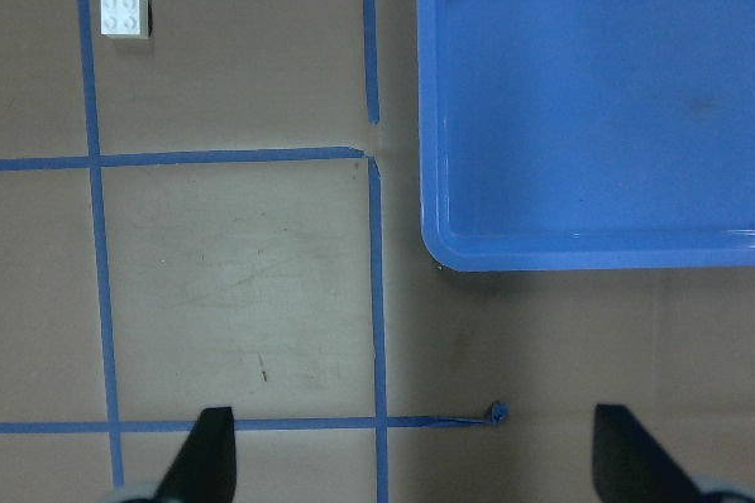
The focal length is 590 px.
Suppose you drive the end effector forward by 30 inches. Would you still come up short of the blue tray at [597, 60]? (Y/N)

N

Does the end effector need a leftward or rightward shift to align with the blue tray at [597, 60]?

In this image, the blue tray at [597, 60] sits on the gripper's right.

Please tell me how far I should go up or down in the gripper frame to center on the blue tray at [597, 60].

The up/down move of the end effector in its own frame that lines it up with the blue tray at [597, 60] is 5.4 inches up.

